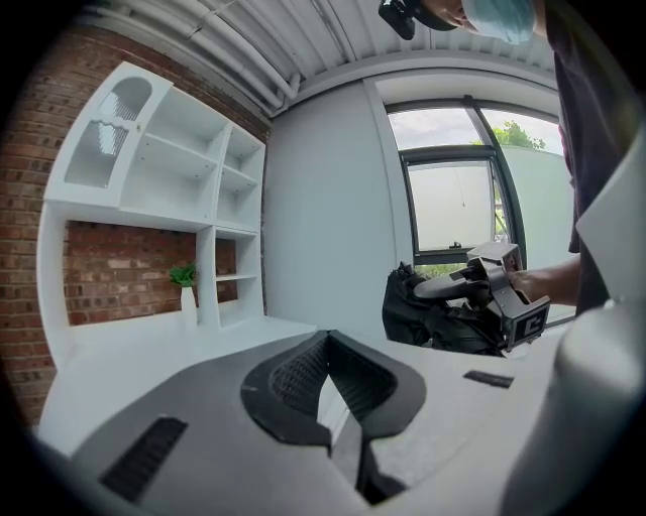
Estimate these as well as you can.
Find the distance between the surface at (446, 254) and the surface at (262, 212). Measure in millimeters.
Around 1586 millimetres.

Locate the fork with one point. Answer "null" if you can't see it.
null

Point to the vase. Answer "null" if you can't see it.
(187, 297)

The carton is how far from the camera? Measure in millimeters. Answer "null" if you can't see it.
null

